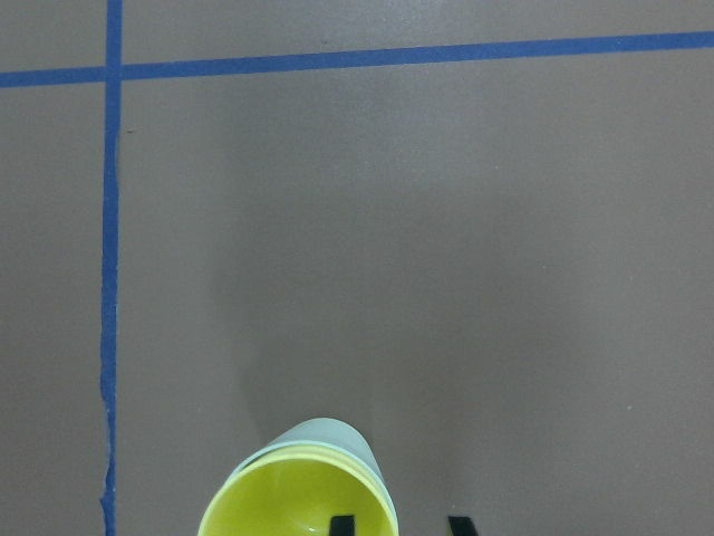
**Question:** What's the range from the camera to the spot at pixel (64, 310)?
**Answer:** 30.8cm

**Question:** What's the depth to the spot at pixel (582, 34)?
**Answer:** 31.0cm

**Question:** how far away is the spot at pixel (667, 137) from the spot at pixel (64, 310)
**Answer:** 37.3cm

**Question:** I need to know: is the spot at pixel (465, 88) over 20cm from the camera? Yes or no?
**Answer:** Yes

